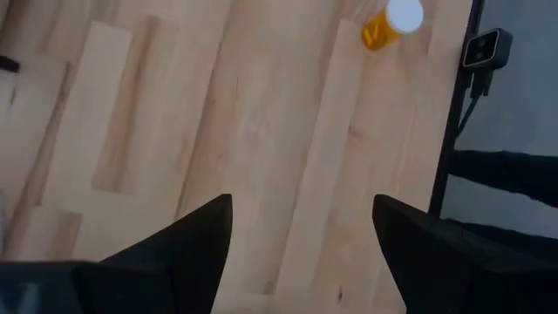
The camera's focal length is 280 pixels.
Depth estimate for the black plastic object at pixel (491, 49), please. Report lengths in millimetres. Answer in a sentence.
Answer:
The camera's distance to the black plastic object at pixel (491, 49) comes out to 366 millimetres.
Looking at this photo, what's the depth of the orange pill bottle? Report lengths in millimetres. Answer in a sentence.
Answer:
In this image, the depth of the orange pill bottle is roughly 313 millimetres.
